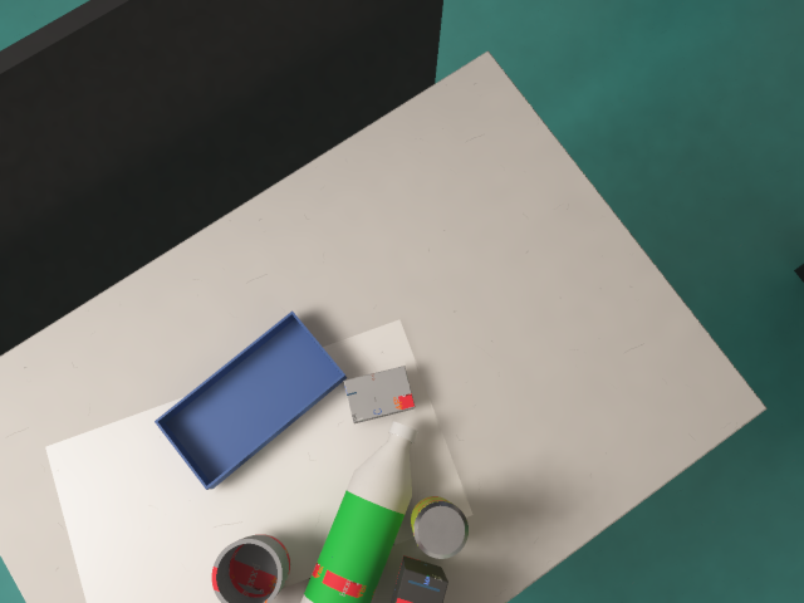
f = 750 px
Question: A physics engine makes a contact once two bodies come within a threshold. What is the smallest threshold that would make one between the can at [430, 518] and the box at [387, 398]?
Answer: Roughly 10.0 cm

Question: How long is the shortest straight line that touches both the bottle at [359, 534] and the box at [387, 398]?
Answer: Roughly 1.0 cm

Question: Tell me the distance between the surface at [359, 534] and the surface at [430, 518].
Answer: Roughly 9.8 cm

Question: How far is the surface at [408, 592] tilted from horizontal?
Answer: Roughly 0°

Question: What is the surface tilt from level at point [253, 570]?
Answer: Roughly 0°

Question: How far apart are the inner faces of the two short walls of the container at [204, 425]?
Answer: Roughly 19.1 cm

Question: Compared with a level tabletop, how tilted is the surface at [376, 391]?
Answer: Roughly 0°

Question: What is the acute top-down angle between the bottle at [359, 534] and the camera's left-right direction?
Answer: Roughly 68°

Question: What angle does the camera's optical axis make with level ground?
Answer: Roughly 78°

